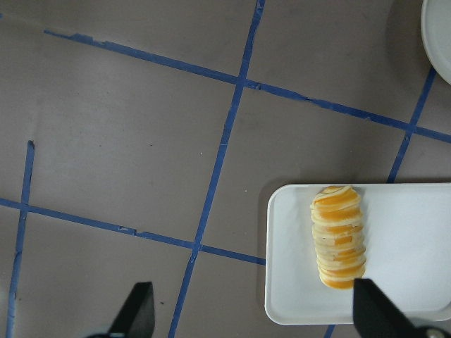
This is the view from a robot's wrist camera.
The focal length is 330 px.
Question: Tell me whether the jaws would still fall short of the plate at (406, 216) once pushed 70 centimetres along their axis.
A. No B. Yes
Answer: A

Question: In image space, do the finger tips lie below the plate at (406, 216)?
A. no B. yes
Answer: B

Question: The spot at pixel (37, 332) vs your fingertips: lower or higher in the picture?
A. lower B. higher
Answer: A

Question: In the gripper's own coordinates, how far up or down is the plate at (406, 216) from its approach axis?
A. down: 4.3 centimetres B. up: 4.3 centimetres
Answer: A

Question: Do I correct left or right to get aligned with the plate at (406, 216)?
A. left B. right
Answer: B

